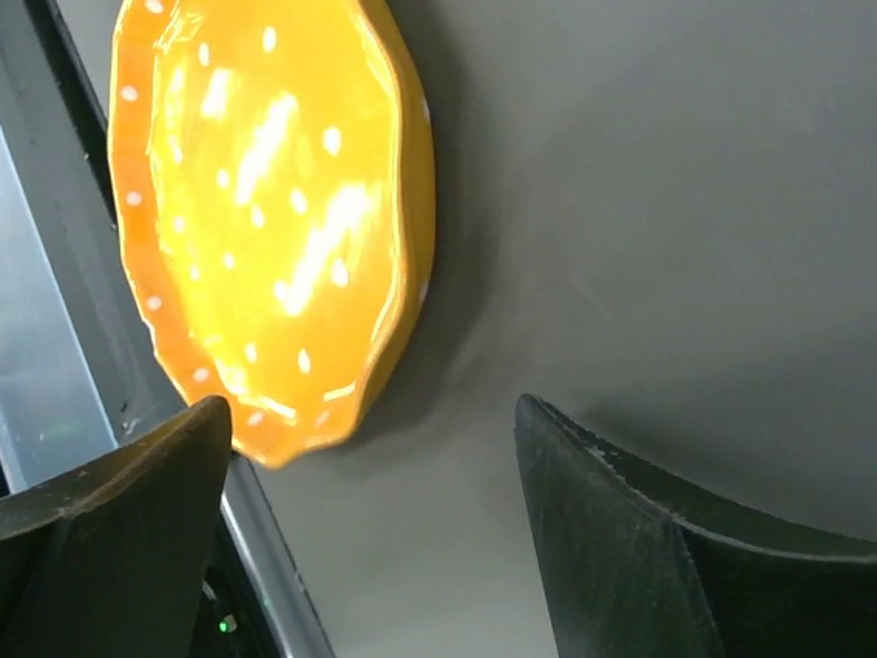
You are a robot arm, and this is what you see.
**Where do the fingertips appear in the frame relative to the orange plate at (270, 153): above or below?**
Below.

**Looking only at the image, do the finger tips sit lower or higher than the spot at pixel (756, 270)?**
Lower.

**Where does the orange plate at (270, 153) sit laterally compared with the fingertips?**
Left by 3.6 centimeters.

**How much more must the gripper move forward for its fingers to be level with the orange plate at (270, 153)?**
Around 10.3 centimeters.

